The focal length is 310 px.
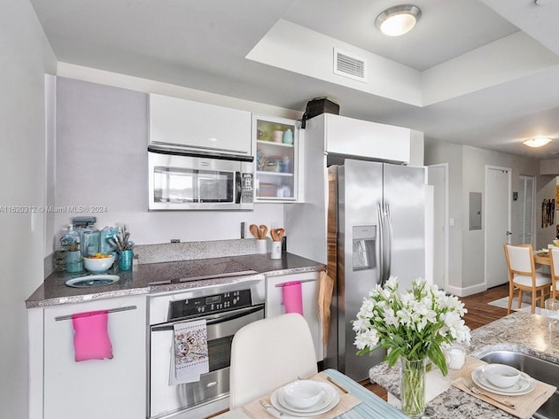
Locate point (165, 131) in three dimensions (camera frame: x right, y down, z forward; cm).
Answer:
(-81, -55, 217)

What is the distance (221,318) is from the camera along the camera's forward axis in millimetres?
2038

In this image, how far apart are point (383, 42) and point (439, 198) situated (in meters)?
3.43

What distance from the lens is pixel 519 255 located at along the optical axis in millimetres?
3888

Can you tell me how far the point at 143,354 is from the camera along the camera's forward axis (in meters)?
1.79

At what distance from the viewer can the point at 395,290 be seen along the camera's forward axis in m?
0.92

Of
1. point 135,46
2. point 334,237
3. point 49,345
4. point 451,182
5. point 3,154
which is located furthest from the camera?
point 451,182

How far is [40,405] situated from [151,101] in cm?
186

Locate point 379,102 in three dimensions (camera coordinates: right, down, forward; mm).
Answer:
(924, -989, 2830)

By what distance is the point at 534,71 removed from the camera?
7.29 ft

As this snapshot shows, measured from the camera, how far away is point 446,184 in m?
4.99

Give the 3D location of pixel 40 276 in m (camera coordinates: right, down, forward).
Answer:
(-1.37, 0.39, 1.77)

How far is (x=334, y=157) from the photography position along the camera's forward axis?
2.81 meters

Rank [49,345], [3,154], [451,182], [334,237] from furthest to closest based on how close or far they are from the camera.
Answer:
[451,182]
[334,237]
[49,345]
[3,154]

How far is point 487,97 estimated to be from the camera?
2.71 meters

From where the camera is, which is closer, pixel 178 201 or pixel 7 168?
pixel 7 168

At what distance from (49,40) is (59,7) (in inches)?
16.0

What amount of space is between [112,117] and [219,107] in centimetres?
75

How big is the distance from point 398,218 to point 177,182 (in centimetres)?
183

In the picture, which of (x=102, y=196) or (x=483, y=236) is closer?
(x=102, y=196)

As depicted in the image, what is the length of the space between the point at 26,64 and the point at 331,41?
6.38 ft

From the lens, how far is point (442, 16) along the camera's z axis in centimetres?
205

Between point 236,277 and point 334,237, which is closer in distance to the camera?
point 236,277
